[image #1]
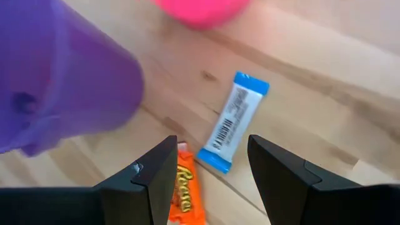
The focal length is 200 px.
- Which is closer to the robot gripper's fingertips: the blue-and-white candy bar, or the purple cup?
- the blue-and-white candy bar
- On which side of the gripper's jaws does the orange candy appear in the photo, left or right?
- left
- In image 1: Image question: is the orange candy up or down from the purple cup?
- down
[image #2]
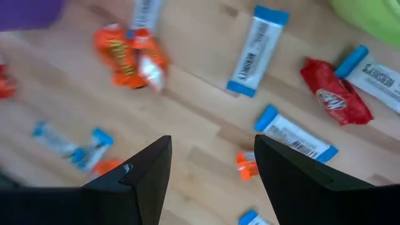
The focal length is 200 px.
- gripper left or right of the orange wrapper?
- right
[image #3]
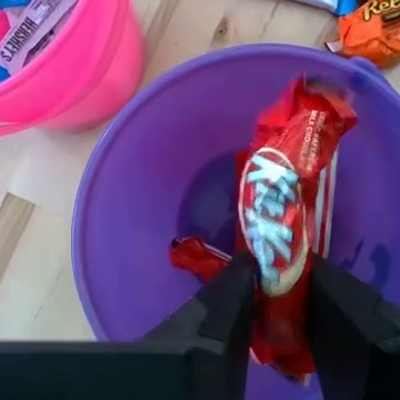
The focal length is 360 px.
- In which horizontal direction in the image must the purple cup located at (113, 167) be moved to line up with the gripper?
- right
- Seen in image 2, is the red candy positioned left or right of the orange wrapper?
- right
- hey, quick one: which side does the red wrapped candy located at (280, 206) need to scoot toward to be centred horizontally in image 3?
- left
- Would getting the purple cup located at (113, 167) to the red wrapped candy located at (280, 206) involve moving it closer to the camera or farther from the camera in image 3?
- closer
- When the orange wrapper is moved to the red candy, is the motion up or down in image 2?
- down
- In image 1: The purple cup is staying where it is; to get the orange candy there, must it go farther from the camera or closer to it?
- closer
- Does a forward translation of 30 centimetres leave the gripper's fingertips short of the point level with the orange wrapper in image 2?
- nope
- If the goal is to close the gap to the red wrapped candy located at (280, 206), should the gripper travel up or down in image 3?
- up
